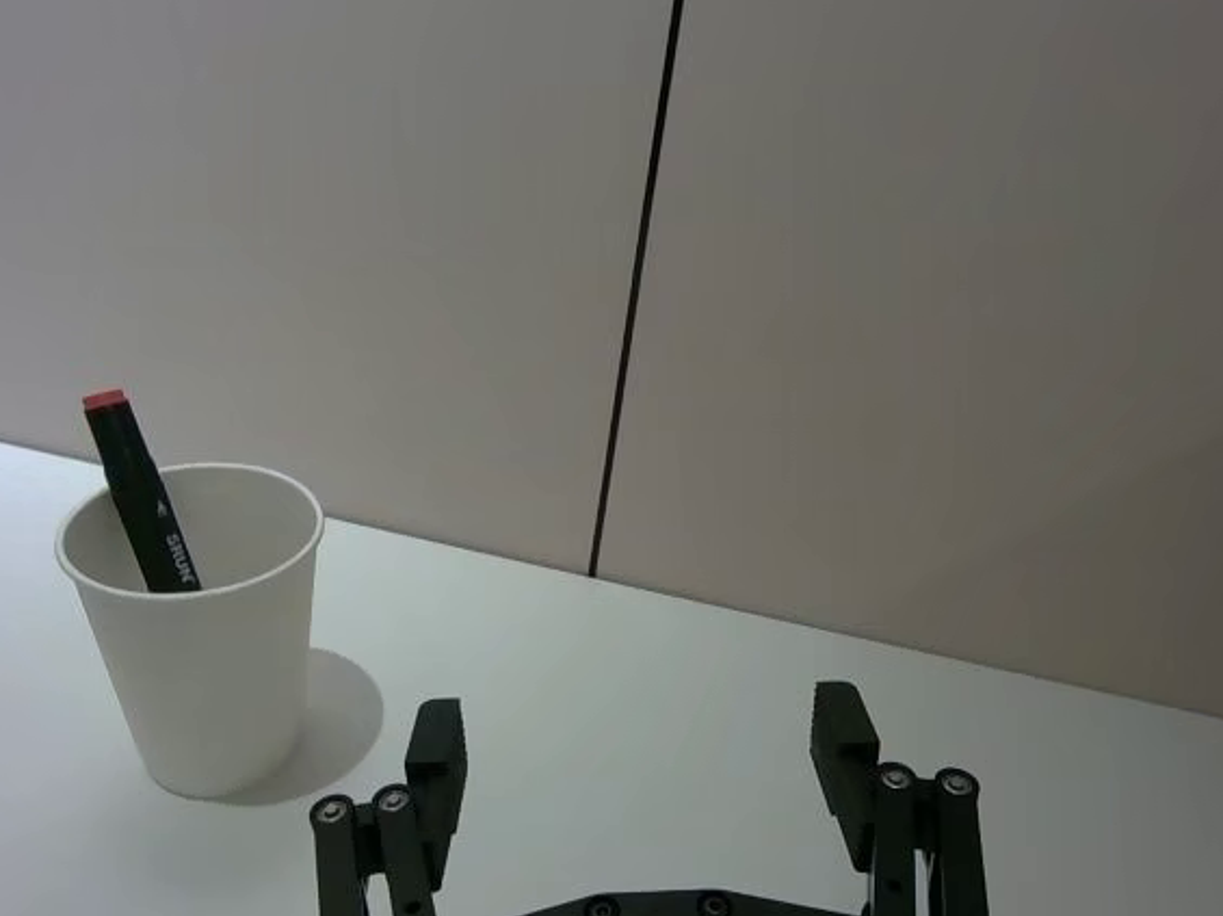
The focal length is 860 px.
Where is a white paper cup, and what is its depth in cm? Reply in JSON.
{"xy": [206, 665], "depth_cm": 29.5}
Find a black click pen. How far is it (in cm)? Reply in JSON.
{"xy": [130, 470], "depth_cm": 31.6}
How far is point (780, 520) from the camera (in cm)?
46.3
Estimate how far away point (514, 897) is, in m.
0.338
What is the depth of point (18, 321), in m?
0.498
